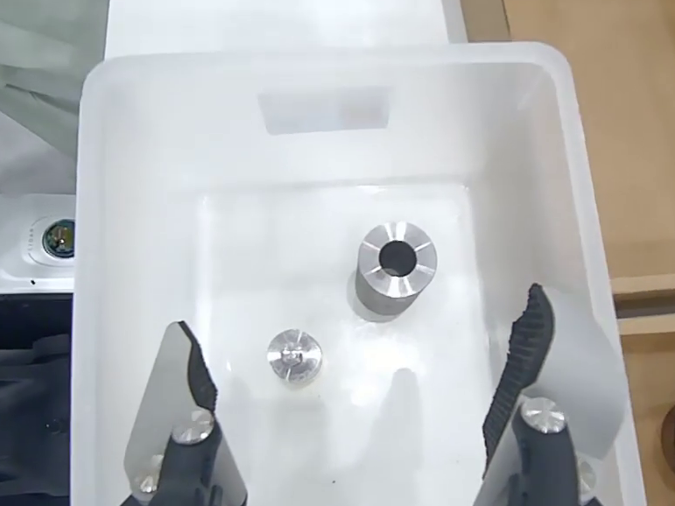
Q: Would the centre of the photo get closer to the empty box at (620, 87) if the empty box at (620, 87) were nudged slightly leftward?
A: yes
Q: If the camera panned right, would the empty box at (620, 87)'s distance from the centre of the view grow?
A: no
